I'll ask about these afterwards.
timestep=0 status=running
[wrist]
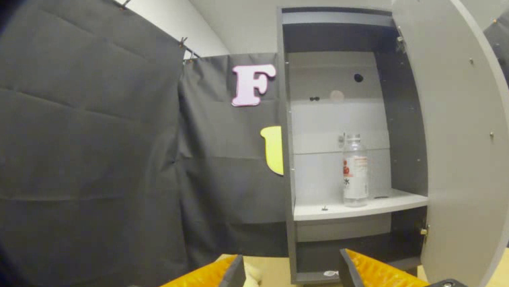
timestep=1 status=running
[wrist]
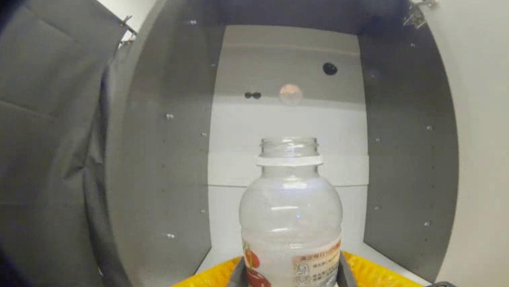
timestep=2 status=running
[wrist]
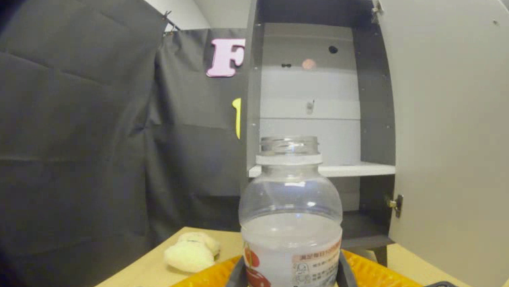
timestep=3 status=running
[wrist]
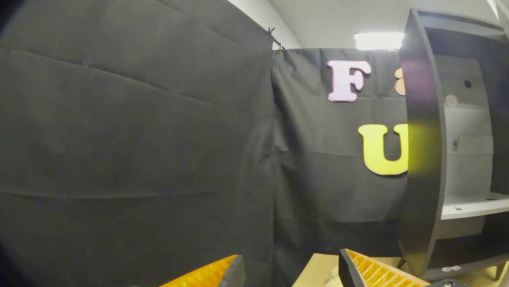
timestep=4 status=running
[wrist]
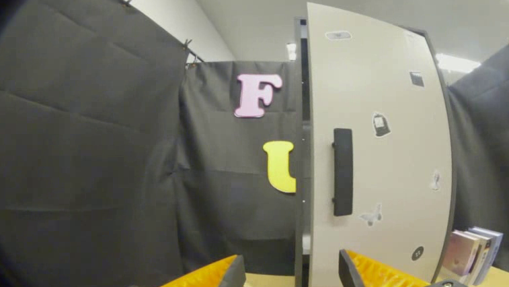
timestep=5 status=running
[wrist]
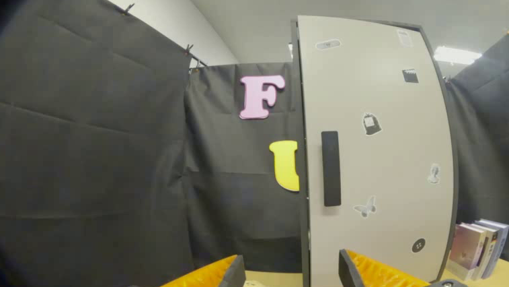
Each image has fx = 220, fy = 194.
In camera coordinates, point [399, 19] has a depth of 162.9 cm.
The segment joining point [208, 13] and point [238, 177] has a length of 231.6 cm.
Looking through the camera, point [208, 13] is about 216.7 cm away.
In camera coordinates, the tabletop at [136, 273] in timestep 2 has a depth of 42.0 cm.
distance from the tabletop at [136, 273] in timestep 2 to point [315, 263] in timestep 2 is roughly 59.1 cm
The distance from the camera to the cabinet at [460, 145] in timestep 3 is 48.5 cm.
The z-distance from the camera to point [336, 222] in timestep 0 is 64.7 cm.
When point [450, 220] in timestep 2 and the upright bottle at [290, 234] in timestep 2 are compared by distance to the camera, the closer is the upright bottle at [290, 234] in timestep 2.
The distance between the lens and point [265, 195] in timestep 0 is 111.0 cm.
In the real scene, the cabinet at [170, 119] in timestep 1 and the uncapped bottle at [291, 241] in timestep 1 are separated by 21.2 cm, point to point.
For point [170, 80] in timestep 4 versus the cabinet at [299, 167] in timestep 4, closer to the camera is the cabinet at [299, 167] in timestep 4.
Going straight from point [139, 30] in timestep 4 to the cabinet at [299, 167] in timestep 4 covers 111.4 cm.
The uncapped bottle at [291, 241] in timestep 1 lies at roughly 9.3 cm from the camera.
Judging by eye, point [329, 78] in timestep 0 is 73.6 cm from the camera.
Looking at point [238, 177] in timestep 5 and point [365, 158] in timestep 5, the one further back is point [238, 177] in timestep 5.
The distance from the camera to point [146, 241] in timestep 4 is 81.4 cm.
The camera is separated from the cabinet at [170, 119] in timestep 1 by 24.6 cm.
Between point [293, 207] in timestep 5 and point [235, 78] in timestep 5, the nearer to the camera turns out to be point [293, 207] in timestep 5.
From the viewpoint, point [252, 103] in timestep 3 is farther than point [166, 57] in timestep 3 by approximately 42.3 cm.
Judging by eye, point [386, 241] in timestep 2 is 38.0 cm from the camera.
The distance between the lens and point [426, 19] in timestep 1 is 18.7 cm.
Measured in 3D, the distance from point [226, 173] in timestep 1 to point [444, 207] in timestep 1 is 38.7 cm.
